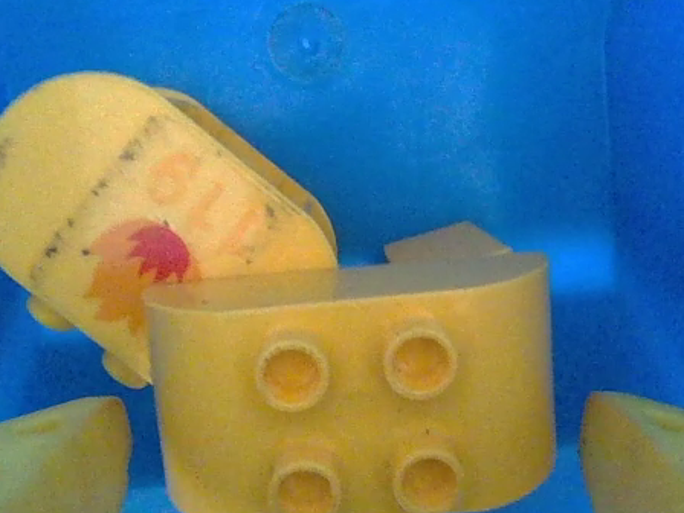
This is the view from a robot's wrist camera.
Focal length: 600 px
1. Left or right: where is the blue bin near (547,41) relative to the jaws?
From the hand's current position, the blue bin is to the right.
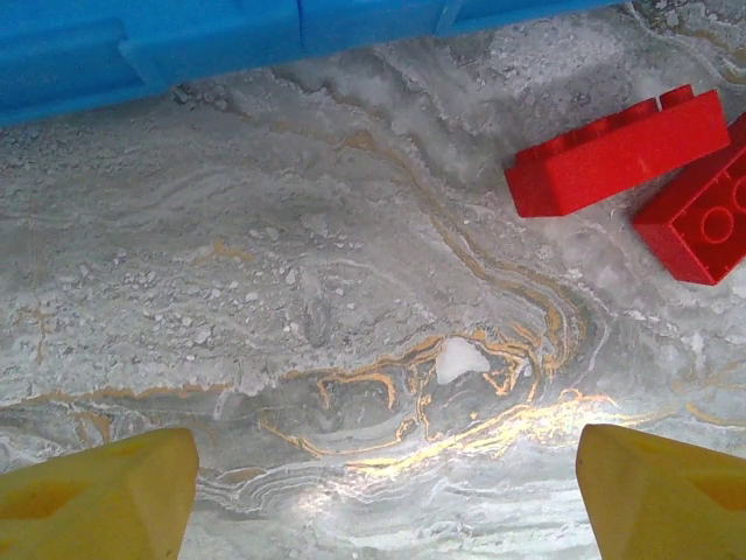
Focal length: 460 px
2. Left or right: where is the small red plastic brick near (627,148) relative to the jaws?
From the hand's current position, the small red plastic brick near (627,148) is to the right.
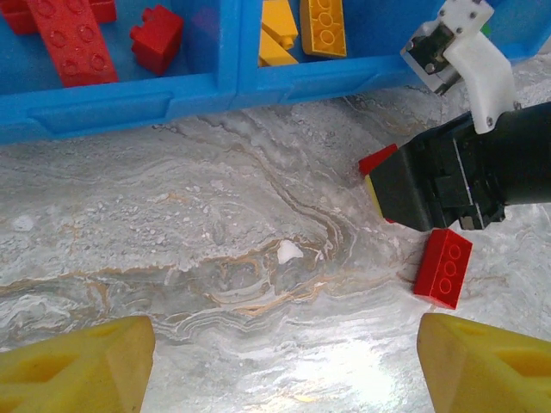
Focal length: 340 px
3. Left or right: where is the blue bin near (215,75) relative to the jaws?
From the hand's current position, the blue bin near (215,75) is to the left.
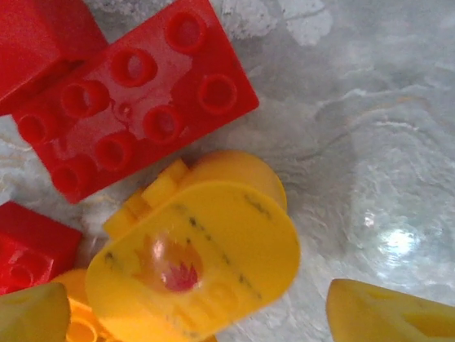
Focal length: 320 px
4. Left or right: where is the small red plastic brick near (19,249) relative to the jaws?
From the hand's current position, the small red plastic brick near (19,249) is to the left.
